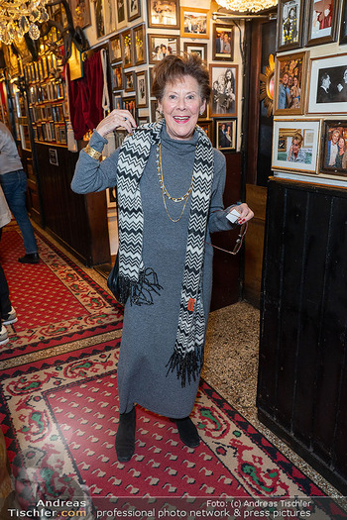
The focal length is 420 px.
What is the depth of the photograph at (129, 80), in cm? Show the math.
Endpoints: (129, 71), (129, 91)
Actual size ≈ 14.4 cm
Size in pixels = 91 − 71 = 20 px
Distance = focal length × actual size / size in pixels = 420 × 14.4 / 20 = 302.4 cm
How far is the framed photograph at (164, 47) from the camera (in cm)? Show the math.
Endpoints: (148, 49), (179, 49)
Actual size ≈ 20.4 cm
Size in pixels = 179 − 148 = 31 px
Distance = focal length × actual size / size in pixels = 420 × 20.4 / 31 = 276.4 cm
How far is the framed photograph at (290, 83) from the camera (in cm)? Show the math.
Endpoints: (291, 53), (288, 115)
Actual size ≈ 24.4 cm
Size in pixels = √((291 − 288)² + (115 − 53)²) = 62 px
Distance = focal length × actual size / size in pixels = 420 × 24.4 / 62 = 165.3 cm
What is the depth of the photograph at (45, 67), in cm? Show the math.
Endpoints: (44, 56), (45, 78)
Actual size ≈ 25.8 cm
Size in pixels = √((45 − 44)² + (78 − 56)²) = 22 px
Distance = focal length × actual size / size in pixels = 420 × 25.8 / 22 = 492.5 cm
